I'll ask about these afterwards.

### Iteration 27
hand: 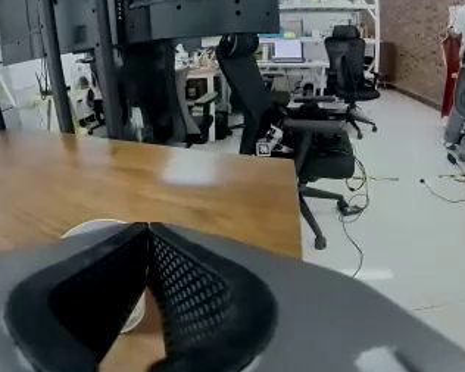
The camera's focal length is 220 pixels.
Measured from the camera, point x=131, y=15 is 41 centimeters away.
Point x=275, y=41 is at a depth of 217 centimeters.
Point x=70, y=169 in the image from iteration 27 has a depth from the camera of 35 centimeters.

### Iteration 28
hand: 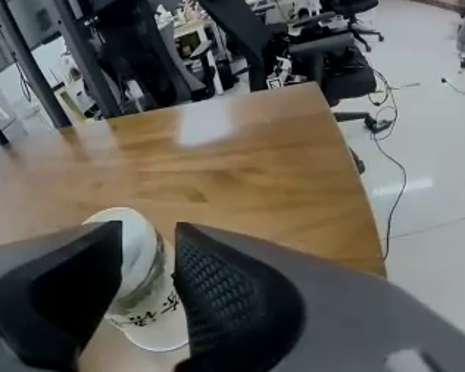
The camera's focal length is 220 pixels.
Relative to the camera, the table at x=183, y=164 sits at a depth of 26 centimeters.

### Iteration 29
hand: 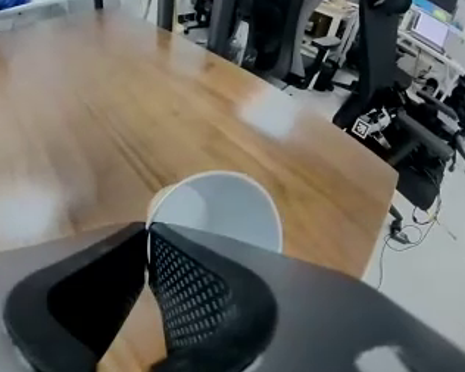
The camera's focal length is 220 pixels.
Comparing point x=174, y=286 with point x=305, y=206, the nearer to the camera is point x=174, y=286.
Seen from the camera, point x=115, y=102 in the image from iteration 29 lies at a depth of 27 centimeters.
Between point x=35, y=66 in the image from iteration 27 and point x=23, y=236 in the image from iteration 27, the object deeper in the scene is point x=35, y=66 in the image from iteration 27.
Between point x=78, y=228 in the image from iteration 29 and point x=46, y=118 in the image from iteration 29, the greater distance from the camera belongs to point x=46, y=118 in the image from iteration 29.
